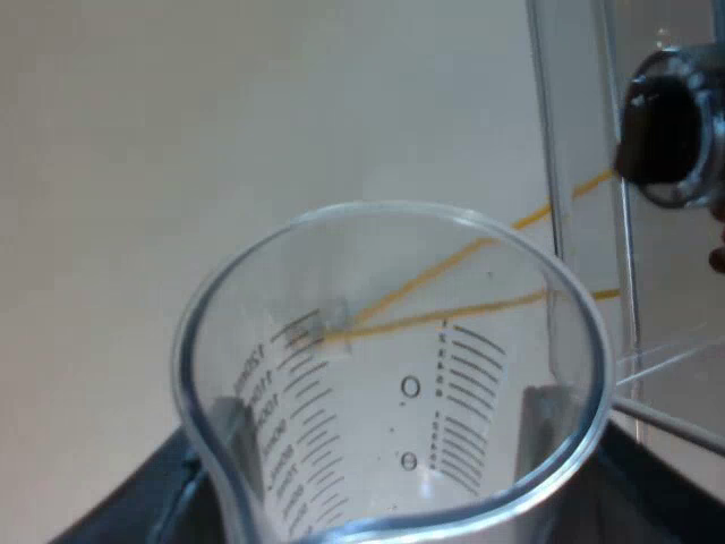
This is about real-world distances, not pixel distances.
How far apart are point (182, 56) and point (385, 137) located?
0.25 m

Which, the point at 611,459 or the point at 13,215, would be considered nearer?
the point at 611,459

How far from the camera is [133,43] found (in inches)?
29.49

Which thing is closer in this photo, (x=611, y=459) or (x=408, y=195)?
(x=611, y=459)

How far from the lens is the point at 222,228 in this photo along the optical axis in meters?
0.80

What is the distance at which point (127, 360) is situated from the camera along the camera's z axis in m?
0.79

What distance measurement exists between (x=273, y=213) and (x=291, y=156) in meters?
0.07

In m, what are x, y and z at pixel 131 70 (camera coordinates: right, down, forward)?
(-0.260, -0.237, 0.751)

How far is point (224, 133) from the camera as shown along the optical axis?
0.79 m

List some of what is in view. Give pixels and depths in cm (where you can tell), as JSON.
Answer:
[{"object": "clear measuring glass", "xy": [397, 374]}, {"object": "black knob", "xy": [674, 125], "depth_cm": 14.6}]

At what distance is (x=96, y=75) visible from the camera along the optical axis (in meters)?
0.74

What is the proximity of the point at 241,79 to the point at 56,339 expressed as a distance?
355mm

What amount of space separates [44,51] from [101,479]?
47.3cm

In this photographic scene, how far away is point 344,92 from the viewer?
2.709ft

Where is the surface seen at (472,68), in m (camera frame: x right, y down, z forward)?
(0.128, -0.278, 0.870)

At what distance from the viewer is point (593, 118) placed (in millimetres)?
913

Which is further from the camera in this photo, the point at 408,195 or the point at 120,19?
the point at 408,195

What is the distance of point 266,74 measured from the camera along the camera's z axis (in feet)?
2.61
